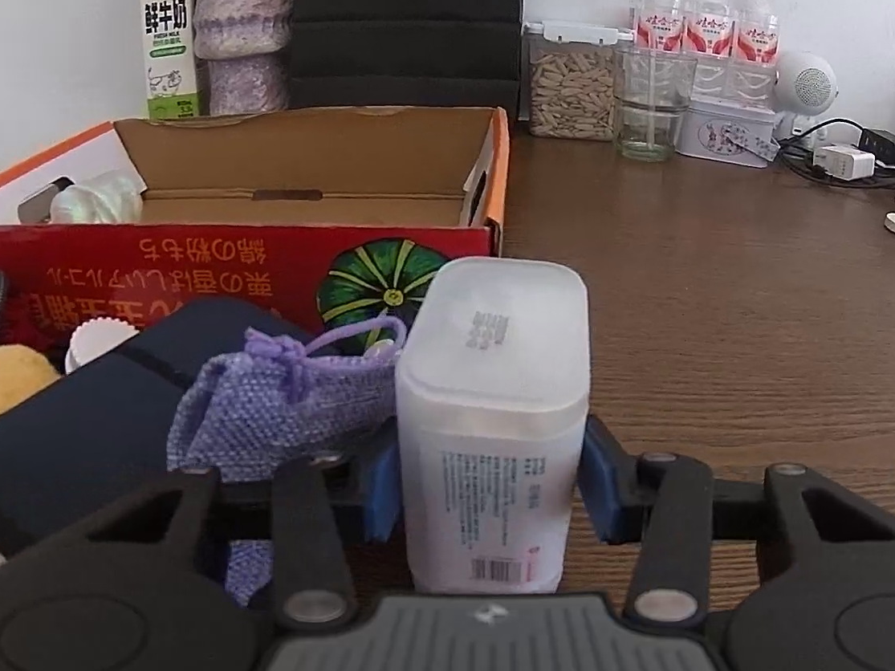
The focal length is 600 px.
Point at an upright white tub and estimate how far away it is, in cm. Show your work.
Location: (493, 416)
Edges: (397, 425), (584, 425)
Size in the image = 584 − 397 = 187 px
Actual size ≈ 3.4 cm
Depth = focal length × actual size ÷ size in the image = 600 × 3.4 ÷ 187 = 10.9 cm
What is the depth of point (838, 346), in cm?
27.8
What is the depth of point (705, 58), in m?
0.617
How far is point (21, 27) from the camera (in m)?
0.692
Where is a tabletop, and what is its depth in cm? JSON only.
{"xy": [772, 352], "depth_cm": 27.4}
